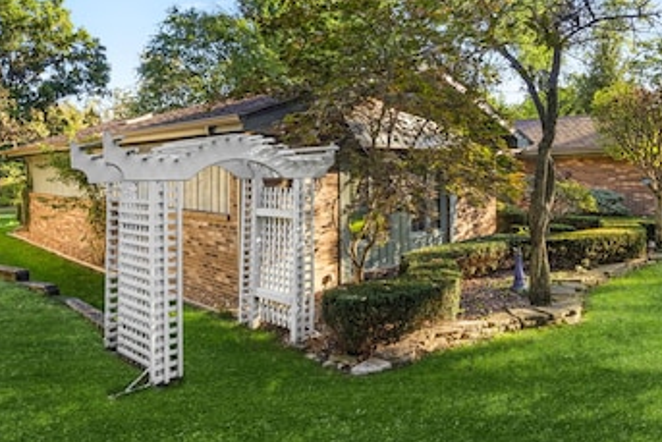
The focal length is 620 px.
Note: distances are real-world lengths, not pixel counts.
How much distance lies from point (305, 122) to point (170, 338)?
3554 millimetres

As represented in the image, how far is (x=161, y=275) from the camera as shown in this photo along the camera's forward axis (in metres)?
6.64

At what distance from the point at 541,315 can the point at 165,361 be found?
16.8 feet

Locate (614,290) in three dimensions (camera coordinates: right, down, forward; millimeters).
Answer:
(4923, 1197, 10971)

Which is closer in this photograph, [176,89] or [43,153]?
[43,153]

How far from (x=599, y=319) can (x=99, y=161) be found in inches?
280

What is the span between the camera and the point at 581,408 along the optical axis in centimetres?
565

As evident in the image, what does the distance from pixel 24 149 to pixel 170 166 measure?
47.2ft

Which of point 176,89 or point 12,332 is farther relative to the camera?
point 176,89

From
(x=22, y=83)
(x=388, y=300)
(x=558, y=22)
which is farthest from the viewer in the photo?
(x=22, y=83)

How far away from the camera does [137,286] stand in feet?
23.4

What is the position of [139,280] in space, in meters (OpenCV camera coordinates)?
(-2.23, 0.69, 7.12)

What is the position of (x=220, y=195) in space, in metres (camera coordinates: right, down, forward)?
(-1.94, -0.45, 10.74)

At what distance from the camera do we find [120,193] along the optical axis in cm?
764

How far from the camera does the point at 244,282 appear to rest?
9.23 metres

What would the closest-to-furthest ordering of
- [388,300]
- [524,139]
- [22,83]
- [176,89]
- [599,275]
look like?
[388,300] < [599,275] < [524,139] < [176,89] < [22,83]

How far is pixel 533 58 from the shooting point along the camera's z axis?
12.3 m

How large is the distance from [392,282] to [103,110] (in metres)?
32.2

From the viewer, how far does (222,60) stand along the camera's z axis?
3145 cm

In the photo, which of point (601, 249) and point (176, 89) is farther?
point (176, 89)

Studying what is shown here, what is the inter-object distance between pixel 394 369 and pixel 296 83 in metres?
4.80

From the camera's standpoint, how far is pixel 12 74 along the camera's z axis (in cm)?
4219

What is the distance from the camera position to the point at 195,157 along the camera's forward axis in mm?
6848
